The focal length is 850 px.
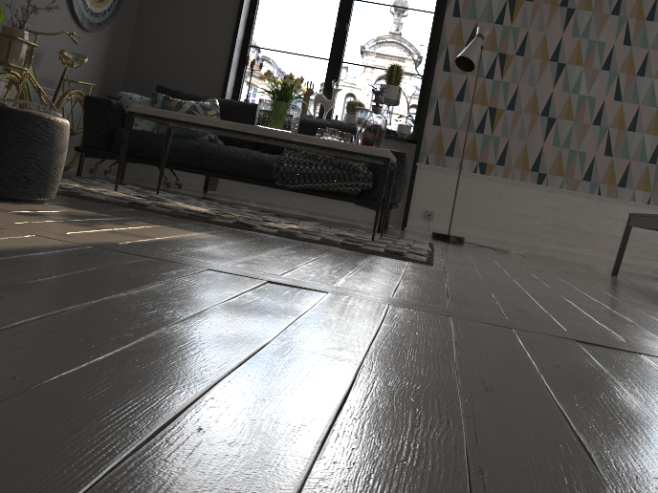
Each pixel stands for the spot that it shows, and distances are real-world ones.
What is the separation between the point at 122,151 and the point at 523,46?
3998mm

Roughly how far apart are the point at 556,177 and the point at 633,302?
3.60 meters

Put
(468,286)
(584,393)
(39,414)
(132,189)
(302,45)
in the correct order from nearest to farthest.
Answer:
(39,414)
(584,393)
(468,286)
(132,189)
(302,45)

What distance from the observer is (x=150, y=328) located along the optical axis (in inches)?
53.9

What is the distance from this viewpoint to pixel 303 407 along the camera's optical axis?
107 centimetres

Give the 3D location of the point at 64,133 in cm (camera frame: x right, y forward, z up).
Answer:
(-102, 331, 44)

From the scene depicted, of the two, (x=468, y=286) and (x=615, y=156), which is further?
(x=615, y=156)

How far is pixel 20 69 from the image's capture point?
5.40m

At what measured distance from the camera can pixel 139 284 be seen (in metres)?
1.77

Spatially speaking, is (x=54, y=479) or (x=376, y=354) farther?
(x=376, y=354)

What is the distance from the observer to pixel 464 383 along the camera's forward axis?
1.38 meters

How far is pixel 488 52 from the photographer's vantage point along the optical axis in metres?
7.23

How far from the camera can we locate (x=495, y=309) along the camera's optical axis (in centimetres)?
250

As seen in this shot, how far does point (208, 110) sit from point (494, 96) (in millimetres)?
2548

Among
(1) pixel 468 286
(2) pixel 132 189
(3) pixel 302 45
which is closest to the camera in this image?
(1) pixel 468 286

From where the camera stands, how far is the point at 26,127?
10.2 feet

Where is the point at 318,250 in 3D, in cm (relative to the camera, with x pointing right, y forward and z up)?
(-4, 346, -2)

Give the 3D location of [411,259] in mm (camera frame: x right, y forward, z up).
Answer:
(369, 3789, -57)

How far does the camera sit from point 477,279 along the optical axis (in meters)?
3.42

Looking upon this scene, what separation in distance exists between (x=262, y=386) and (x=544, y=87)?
6.55m

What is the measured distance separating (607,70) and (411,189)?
2.00 metres

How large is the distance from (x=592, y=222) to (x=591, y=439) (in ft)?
20.8

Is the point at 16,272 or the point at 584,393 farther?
the point at 16,272
